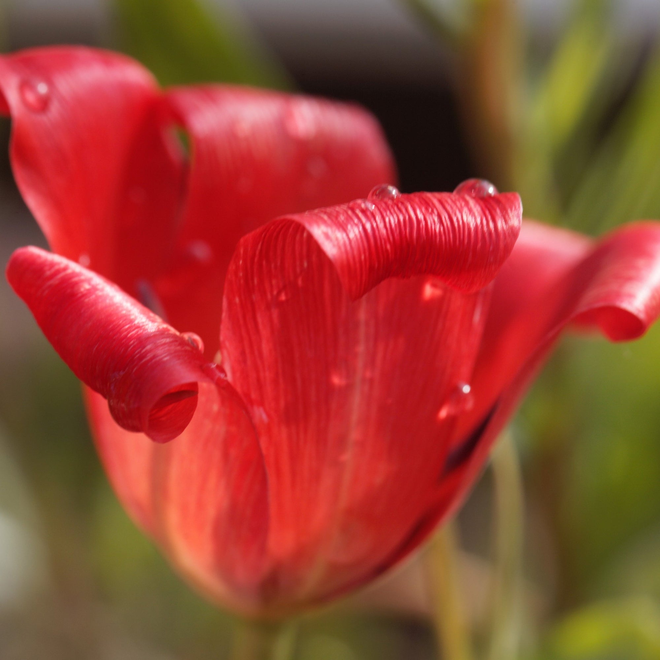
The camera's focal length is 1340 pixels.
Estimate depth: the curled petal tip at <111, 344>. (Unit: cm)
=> 13.5
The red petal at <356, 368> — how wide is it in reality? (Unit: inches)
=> 1.1
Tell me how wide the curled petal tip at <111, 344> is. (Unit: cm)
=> 1.0
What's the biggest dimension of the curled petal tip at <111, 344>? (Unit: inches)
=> 1.0
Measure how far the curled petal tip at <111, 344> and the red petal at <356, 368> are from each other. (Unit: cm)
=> 2.9
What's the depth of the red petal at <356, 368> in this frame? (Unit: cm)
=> 15.0
